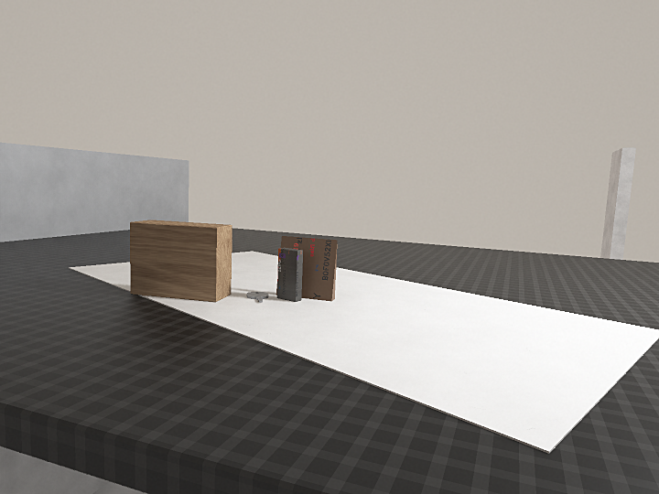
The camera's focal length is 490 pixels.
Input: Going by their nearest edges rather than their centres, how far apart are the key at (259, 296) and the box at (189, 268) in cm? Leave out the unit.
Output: 1.9
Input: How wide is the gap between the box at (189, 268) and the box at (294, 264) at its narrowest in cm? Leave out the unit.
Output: 5.7
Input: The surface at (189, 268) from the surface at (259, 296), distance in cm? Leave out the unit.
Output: 8.6
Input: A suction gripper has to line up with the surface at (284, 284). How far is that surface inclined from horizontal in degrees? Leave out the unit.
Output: 90
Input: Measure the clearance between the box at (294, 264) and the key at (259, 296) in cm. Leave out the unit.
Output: 1.0
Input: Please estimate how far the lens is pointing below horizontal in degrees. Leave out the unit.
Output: 7
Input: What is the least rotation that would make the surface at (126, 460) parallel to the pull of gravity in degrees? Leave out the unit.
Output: 0
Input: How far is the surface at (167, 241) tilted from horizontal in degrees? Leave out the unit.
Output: 90
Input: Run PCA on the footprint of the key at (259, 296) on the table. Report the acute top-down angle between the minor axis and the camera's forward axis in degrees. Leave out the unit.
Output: 77
